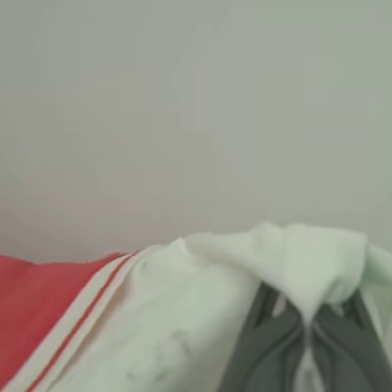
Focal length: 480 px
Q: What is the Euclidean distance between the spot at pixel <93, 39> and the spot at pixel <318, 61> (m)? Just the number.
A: 0.138
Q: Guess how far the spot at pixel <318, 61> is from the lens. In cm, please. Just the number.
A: 27.2
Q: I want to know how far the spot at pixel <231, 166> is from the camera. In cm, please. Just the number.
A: 29.9
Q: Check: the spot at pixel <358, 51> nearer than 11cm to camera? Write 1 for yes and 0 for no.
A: 0
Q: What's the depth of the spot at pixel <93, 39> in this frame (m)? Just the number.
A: 0.314
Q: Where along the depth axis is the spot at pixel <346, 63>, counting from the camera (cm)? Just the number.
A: 26.6
